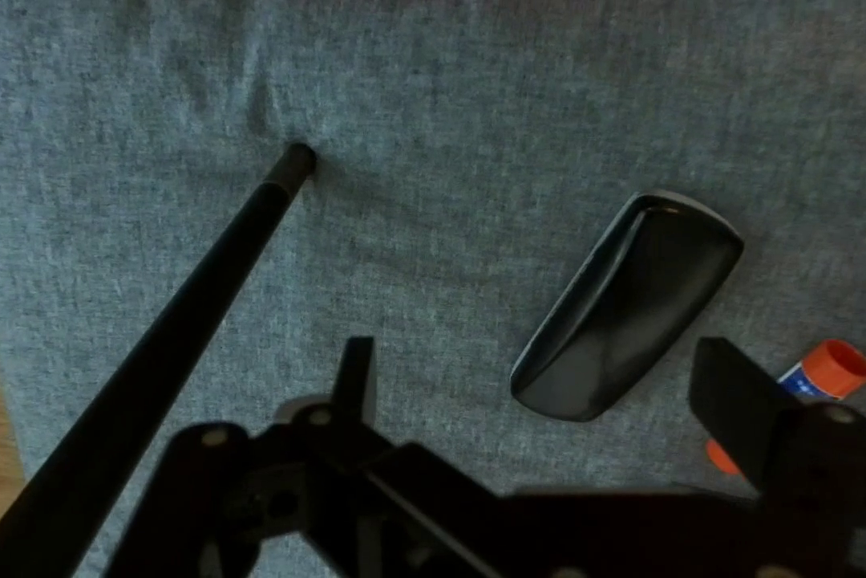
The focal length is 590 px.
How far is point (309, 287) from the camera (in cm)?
36.6
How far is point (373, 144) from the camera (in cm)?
32.6
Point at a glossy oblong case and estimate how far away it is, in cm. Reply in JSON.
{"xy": [625, 312], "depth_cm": 30.9}
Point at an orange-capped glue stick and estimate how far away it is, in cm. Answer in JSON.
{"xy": [830, 373], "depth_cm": 30.3}
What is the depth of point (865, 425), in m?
0.113
